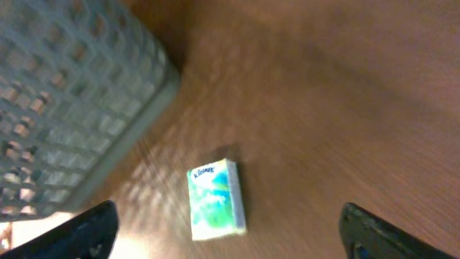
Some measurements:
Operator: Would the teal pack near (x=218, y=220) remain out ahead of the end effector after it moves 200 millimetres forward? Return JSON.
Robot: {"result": false}
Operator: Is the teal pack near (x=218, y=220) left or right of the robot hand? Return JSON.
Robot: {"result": "left"}
